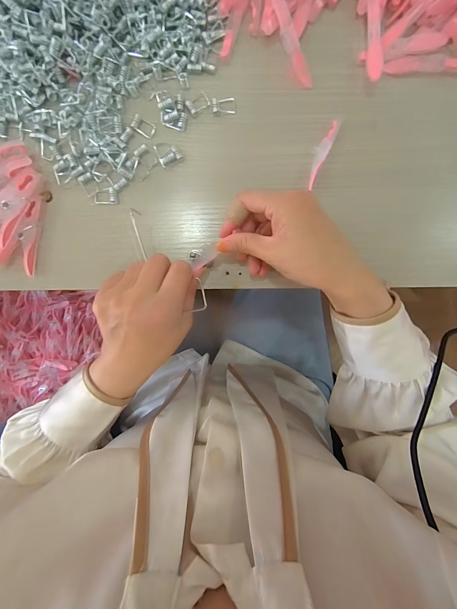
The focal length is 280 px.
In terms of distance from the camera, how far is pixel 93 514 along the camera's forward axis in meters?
0.192

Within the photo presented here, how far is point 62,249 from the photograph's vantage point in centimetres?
28.8

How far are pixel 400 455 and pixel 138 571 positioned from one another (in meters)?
0.235

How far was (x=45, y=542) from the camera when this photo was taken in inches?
7.06

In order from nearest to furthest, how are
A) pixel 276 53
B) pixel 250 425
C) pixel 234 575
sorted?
pixel 234 575 → pixel 250 425 → pixel 276 53

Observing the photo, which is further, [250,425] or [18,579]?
[250,425]

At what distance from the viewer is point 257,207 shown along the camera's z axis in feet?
0.761

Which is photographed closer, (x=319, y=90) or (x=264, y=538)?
(x=264, y=538)

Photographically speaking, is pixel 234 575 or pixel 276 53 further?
pixel 276 53

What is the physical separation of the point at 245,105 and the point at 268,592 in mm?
382

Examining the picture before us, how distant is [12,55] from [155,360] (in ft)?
1.004

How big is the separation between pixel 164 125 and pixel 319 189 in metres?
0.170

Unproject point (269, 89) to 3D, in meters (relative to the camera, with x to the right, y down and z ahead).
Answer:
(0.042, -0.217, 0.283)

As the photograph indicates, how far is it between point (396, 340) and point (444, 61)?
0.907 ft

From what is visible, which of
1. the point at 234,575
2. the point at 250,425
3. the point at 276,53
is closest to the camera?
the point at 234,575

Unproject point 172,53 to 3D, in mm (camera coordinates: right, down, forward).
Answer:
(-54, -243, 270)

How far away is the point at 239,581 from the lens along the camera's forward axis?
0.161 meters

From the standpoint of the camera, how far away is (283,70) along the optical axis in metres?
0.281

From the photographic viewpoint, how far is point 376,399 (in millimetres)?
280

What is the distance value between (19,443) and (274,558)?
0.850ft

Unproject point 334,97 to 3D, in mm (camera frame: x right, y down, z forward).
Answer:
(107, -208, 281)

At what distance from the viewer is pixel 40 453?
0.891ft

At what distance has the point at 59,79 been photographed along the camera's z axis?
27.1cm
